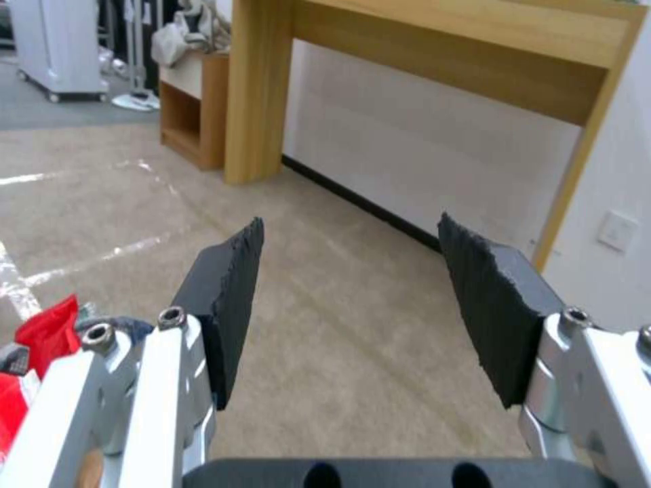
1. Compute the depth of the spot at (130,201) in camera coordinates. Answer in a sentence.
The distance between the lens and the spot at (130,201) is 4.4 ft.
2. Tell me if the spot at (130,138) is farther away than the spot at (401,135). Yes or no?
Yes
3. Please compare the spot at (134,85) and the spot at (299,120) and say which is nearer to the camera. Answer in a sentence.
Of the spot at (134,85) and the spot at (299,120), the shallower in depth is the spot at (299,120).
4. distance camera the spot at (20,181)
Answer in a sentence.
The spot at (20,181) appears at a camera distance of 4.2 ft.
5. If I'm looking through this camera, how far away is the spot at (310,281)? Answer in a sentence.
The estimated depth of the spot at (310,281) from the camera is 3.8 ft.
